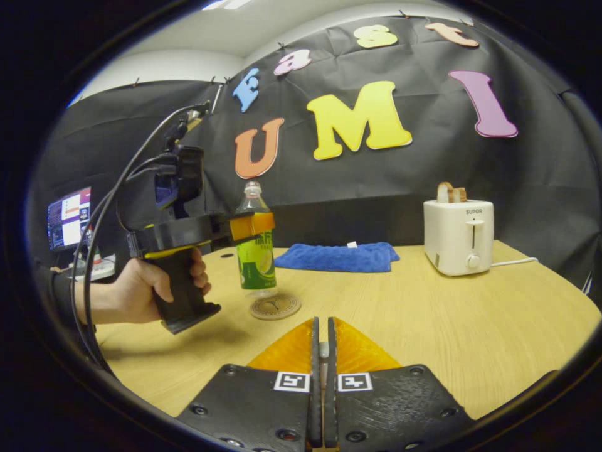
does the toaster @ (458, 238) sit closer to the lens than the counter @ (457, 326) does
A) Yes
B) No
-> B
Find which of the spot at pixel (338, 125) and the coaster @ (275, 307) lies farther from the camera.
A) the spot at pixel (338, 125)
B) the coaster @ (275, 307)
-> A
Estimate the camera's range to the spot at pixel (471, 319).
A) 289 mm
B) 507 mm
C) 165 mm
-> C
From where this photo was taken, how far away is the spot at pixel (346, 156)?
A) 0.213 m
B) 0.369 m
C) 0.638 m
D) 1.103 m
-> C
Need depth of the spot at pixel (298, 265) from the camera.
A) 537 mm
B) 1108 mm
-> A
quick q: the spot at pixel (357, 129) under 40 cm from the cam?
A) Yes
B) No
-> B
